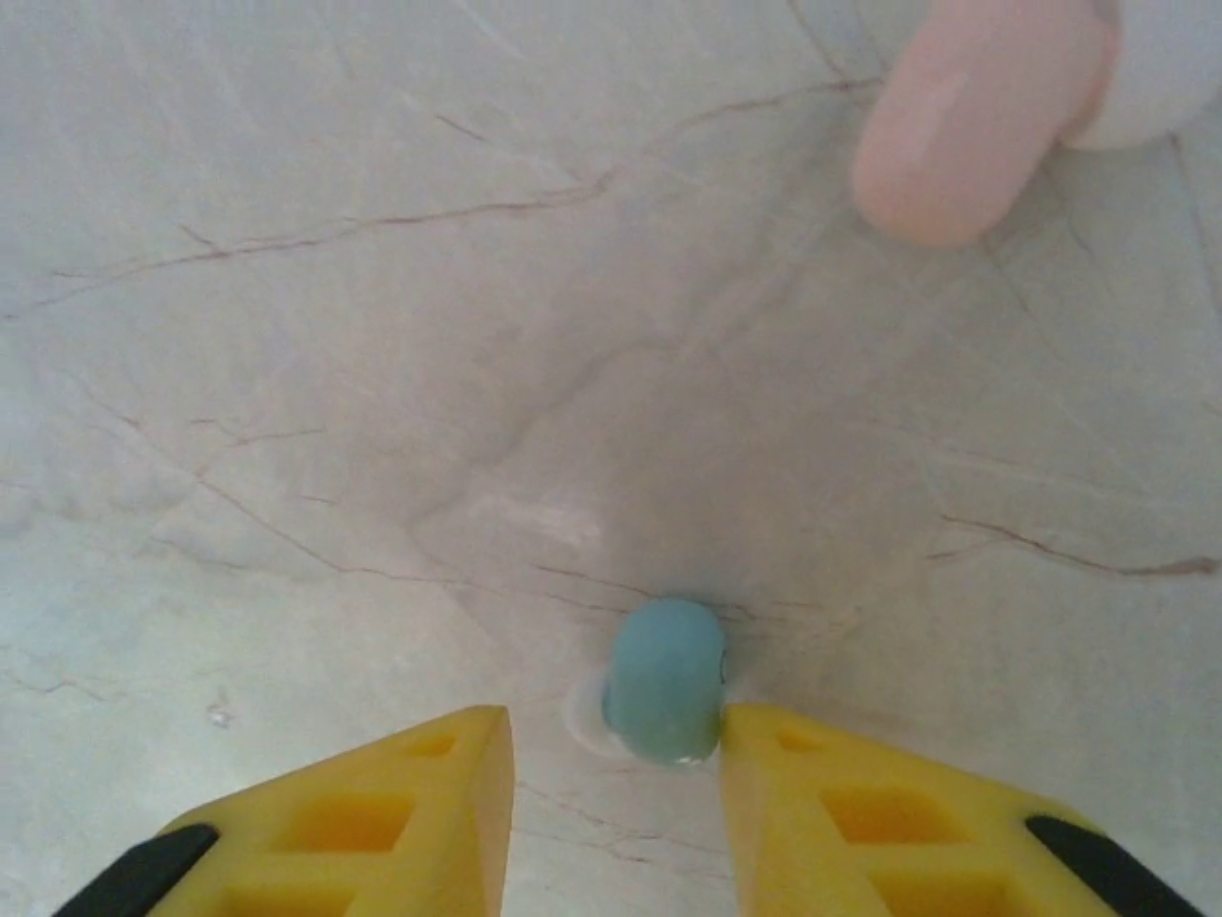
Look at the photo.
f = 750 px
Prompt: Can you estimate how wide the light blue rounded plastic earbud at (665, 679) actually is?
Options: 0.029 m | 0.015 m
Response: 0.015 m

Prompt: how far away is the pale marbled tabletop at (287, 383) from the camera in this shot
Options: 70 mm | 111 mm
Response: 111 mm

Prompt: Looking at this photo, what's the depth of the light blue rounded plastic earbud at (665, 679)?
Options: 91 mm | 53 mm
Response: 91 mm

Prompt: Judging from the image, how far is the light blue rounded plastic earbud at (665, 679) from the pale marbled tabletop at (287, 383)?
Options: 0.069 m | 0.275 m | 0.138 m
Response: 0.069 m

